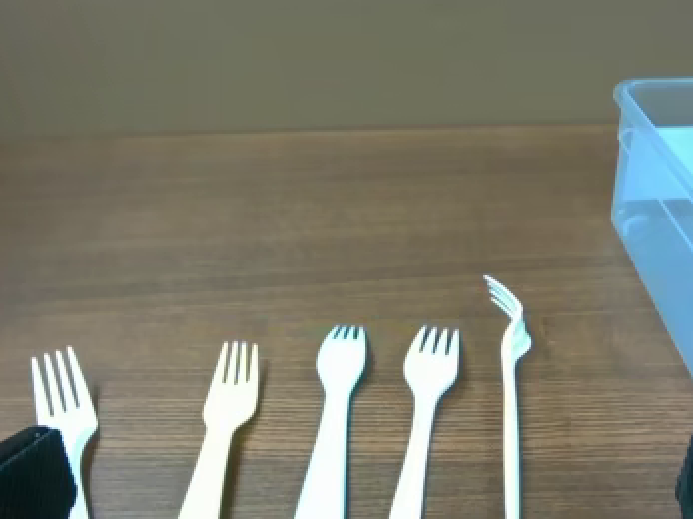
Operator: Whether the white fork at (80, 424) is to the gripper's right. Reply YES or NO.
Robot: NO
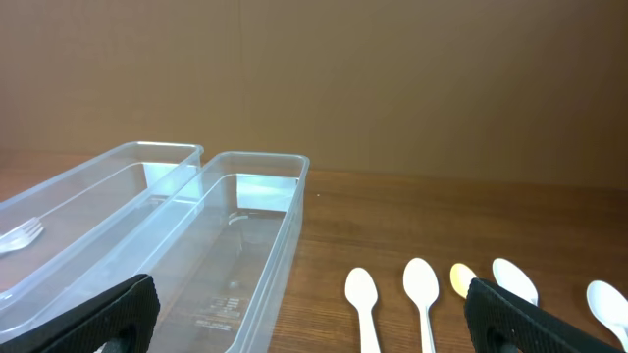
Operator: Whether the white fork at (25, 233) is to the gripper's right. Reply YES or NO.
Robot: NO
